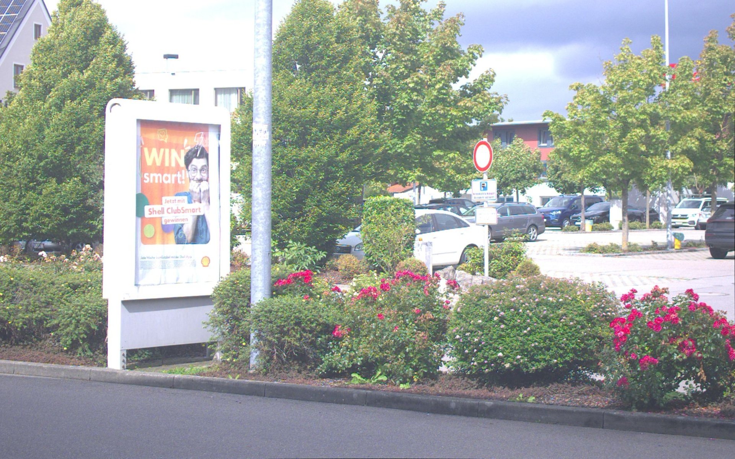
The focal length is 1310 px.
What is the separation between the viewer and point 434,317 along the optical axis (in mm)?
10855

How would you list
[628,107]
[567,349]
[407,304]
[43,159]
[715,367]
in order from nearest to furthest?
[715,367]
[567,349]
[407,304]
[43,159]
[628,107]

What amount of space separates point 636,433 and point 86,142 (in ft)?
81.8

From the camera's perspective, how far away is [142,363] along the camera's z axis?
13.9 metres

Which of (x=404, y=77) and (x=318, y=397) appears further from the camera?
(x=404, y=77)

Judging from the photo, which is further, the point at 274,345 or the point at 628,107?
the point at 628,107

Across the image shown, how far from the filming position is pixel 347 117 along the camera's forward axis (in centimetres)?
2642

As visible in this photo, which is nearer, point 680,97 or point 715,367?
point 715,367

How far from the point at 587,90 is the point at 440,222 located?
17.3 m

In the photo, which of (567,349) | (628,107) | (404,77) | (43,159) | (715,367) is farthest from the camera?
(628,107)

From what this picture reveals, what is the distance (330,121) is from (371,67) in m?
1.83

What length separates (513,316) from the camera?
1025 centimetres

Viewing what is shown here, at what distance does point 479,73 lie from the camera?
103 ft

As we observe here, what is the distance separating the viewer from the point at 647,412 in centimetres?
938

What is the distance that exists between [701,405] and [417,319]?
250 centimetres

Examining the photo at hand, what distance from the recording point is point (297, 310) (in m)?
11.6

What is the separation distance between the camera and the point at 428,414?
10066 millimetres

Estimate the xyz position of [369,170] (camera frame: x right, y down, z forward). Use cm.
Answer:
(8, -113, 2721)

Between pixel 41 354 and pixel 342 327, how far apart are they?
141 inches

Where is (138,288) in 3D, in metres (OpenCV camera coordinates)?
(-2.25, 0.63, 13.03)

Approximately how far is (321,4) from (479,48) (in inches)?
220

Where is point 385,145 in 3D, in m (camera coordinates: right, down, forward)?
(0.42, -1.66, 27.51)

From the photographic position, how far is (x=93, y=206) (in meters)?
32.2
